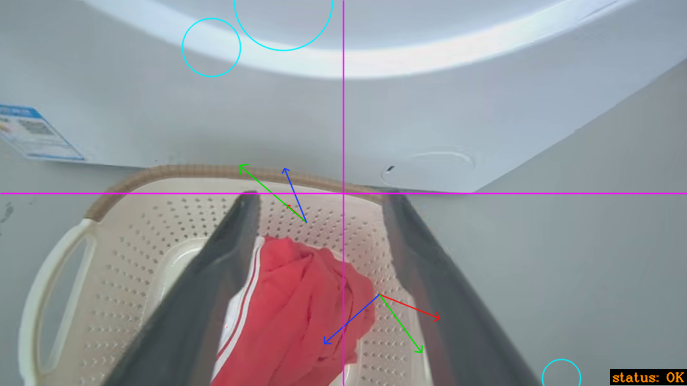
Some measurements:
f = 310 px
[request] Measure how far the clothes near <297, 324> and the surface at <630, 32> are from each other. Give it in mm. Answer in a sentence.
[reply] The Euclidean distance from the clothes near <297, 324> to the surface at <630, 32> measures 333 mm.
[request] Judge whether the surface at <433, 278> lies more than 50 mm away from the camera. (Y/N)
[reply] Y
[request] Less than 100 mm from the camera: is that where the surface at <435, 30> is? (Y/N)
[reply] N
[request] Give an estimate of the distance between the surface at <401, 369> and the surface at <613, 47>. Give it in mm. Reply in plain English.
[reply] Straight-line distance, the surface at <401, 369> to the surface at <613, 47>: 321 mm.
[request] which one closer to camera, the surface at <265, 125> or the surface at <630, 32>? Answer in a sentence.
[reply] Between the surface at <265, 125> and the surface at <630, 32>, the one more in the foreground is the surface at <630, 32>.
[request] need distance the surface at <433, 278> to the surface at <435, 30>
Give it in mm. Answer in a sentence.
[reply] Taking depth into account, the surface at <433, 278> and the surface at <435, 30> are 223 mm apart.
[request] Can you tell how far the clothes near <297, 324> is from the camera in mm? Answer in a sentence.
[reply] Relative to the camera, the clothes near <297, 324> sit at a depth of 263 mm.
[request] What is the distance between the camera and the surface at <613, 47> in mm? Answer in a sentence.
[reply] The surface at <613, 47> lies at roughly 232 mm from the camera.
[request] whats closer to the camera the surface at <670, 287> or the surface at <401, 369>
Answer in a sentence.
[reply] Of the surface at <670, 287> and the surface at <401, 369>, the shallower in depth is the surface at <401, 369>.
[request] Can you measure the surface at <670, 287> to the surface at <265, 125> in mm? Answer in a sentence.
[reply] distance from the surface at <670, 287> to the surface at <265, 125> is roughly 754 mm
